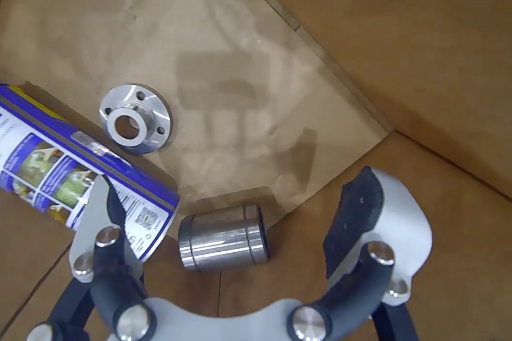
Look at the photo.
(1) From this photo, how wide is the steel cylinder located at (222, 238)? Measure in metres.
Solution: roughly 0.049 metres
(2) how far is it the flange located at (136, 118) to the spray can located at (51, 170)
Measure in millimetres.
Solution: roughly 63 millimetres
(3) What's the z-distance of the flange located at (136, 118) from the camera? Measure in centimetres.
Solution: roughly 16.7 centimetres
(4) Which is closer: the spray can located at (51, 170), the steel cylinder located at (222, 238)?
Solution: the spray can
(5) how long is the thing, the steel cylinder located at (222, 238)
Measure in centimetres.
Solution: roughly 7.2 centimetres
